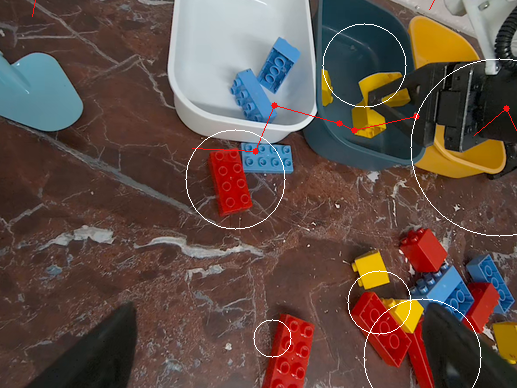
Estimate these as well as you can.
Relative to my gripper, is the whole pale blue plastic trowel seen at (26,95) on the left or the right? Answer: In the photo, the whole pale blue plastic trowel seen at (26,95) is found to the left of the gripper.
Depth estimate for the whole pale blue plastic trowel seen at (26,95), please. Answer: The estimated depth of the whole pale blue plastic trowel seen at (26,95) from the camera is 0.277 m.
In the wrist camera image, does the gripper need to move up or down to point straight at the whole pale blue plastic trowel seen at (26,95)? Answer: In the wrist camera frame, the gripper points at the whole pale blue plastic trowel seen at (26,95) by going up.
